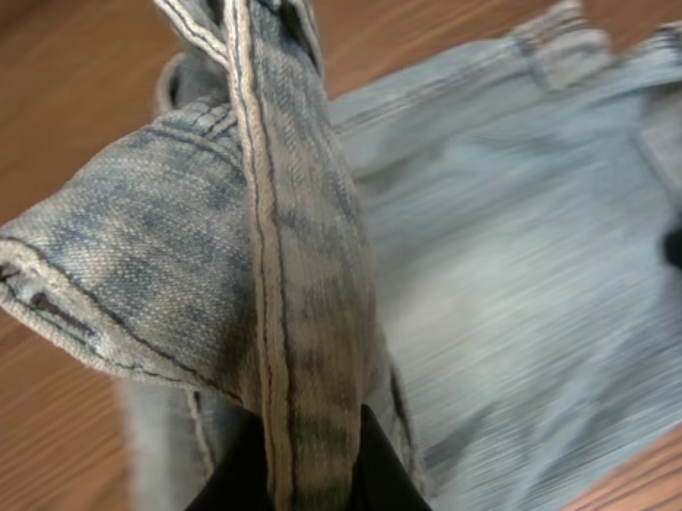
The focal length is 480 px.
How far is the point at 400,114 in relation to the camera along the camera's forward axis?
260 mm

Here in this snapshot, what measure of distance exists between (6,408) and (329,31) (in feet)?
0.915

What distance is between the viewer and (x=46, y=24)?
0.897 ft

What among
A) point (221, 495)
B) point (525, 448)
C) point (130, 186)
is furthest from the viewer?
point (525, 448)

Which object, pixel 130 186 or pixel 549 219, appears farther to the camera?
pixel 549 219

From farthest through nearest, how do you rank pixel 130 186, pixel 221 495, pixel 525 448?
pixel 525 448
pixel 130 186
pixel 221 495

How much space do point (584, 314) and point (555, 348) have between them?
22mm

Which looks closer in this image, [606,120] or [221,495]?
[221,495]

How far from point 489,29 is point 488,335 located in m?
0.165

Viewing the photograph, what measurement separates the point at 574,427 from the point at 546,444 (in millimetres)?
16

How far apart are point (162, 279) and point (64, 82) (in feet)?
0.806

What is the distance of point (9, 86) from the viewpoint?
10.64 inches

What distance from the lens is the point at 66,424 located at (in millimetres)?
250

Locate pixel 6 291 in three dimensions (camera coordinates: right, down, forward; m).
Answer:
(-0.063, 0.007, 0.085)

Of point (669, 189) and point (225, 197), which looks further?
point (669, 189)

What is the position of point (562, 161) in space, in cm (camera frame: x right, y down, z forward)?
(11.4, -4.9, 25.1)

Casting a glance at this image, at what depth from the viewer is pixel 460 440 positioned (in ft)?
0.783

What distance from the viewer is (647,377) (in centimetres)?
24.0

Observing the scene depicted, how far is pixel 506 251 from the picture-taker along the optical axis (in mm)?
247

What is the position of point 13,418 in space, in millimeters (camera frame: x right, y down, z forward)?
(-183, 91, 251)

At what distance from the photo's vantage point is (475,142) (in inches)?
9.94

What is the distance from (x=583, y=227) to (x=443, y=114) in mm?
92

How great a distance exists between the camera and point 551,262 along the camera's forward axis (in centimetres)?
24.5
